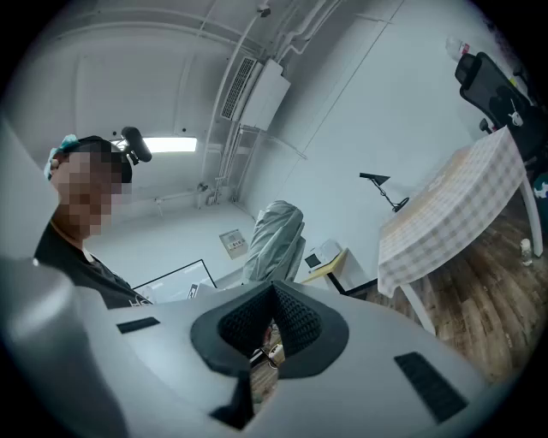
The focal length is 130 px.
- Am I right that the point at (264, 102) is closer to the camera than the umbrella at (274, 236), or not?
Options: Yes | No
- No
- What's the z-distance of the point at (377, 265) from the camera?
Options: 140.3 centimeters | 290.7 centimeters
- 140.3 centimeters
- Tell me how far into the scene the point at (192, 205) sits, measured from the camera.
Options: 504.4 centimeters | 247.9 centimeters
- 247.9 centimeters
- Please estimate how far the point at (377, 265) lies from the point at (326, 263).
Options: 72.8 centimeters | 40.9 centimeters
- 72.8 centimeters
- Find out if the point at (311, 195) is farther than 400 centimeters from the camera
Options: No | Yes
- No
